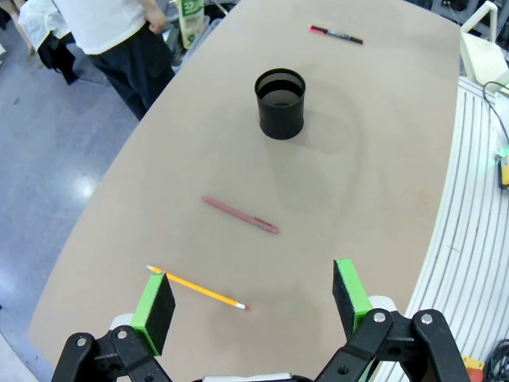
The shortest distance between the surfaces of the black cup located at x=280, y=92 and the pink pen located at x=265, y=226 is 0.142 m.
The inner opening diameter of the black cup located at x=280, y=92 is 0.077 m.
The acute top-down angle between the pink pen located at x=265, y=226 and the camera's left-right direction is 27°.
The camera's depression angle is 68°.
